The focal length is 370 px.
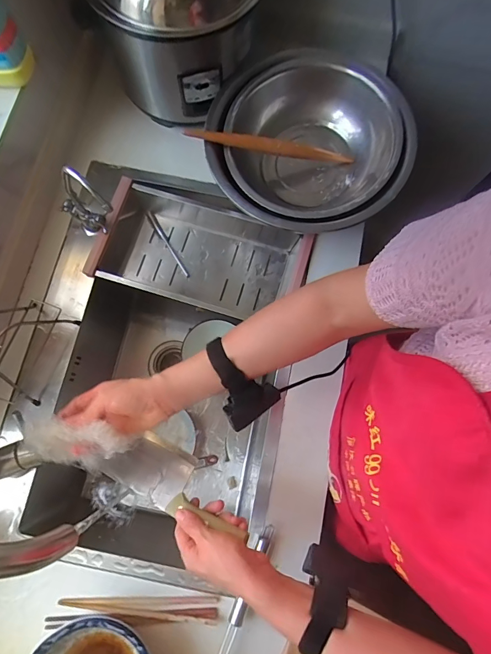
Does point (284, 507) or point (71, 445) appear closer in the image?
point (71, 445)

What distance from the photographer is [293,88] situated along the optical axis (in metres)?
0.646

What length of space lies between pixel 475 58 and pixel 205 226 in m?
0.602

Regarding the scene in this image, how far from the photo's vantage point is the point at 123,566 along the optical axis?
569 millimetres

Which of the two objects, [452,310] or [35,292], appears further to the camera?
[35,292]

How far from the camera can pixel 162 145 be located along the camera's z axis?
77.4cm

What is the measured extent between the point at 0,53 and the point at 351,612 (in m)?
0.834

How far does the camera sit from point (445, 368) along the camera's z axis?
256 mm

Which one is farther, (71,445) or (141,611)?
(141,611)

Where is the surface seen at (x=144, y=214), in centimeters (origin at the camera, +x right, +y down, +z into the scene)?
(-20.7, -23.0, 75.5)

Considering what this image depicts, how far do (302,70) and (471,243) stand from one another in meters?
0.567

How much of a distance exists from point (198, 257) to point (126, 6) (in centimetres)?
39.3

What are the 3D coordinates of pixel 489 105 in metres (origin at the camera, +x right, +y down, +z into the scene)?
(0.537, -0.489, 0.809)

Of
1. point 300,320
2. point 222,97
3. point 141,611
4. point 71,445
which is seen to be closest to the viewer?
point 300,320

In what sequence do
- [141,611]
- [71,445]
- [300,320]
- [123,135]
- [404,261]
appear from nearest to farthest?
1. [404,261]
2. [300,320]
3. [71,445]
4. [141,611]
5. [123,135]

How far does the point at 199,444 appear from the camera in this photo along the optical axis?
796 mm

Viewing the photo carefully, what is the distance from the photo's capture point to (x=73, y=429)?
0.446 metres

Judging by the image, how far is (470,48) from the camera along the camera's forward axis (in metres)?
0.672

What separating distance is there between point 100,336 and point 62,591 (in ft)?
1.967

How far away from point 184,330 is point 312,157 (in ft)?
1.858

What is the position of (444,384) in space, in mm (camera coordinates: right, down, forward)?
(136, 39, 252)

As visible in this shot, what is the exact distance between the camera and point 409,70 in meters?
0.810

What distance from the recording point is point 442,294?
275 mm
